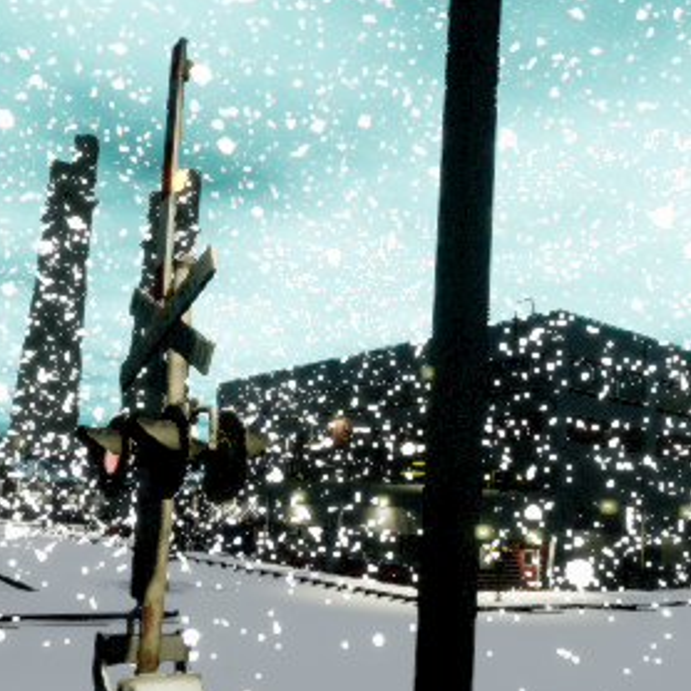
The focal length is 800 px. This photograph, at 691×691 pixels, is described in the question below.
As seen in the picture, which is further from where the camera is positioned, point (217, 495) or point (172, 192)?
point (172, 192)

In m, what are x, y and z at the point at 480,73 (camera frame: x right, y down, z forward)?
(0.61, -1.19, 3.66)

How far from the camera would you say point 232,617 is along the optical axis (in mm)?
24424

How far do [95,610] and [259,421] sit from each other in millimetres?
45883

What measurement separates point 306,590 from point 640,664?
697 inches

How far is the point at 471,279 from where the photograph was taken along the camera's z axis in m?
3.45

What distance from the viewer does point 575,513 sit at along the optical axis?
42.2 meters

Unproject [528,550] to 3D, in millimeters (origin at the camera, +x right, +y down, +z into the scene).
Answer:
(9385, 10681, 39817)

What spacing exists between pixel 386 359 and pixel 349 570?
17973mm

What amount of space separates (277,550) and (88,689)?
3442 cm

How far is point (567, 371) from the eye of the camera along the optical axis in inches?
1692

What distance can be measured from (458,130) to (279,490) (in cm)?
4637

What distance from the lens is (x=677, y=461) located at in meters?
48.3

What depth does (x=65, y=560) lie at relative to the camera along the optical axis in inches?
1709

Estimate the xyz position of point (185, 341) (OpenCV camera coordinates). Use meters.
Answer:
(-1.29, 0.01, 6.46)

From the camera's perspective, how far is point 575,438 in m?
42.9

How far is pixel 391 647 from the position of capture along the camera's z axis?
2049 centimetres

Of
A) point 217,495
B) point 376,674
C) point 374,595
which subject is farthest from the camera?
point 374,595

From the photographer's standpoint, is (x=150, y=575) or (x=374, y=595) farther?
(x=374, y=595)

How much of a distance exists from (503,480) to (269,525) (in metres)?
14.8

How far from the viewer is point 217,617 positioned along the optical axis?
24.2 meters

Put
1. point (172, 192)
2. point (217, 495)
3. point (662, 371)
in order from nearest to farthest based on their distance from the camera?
point (217, 495)
point (172, 192)
point (662, 371)

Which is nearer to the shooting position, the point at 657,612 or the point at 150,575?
the point at 150,575
